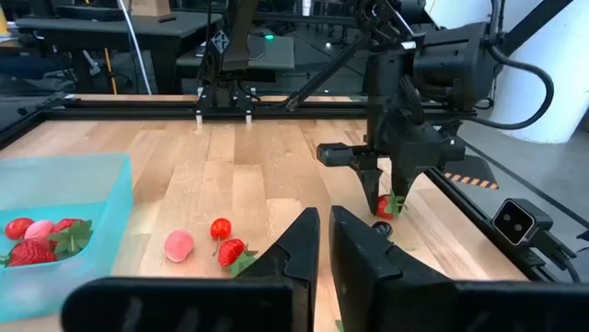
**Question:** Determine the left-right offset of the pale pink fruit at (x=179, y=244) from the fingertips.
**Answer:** Around 0.14 meters left.

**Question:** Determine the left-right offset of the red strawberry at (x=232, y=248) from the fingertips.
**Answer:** Around 0.08 meters left.

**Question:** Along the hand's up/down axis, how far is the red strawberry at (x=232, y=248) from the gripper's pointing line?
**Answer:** Looks like 0.12 meters down.

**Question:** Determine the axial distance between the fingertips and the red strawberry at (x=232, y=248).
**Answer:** 0.16 meters in the pointing direction.

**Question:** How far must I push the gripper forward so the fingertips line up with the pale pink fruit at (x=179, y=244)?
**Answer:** Around 0.17 meters forward.

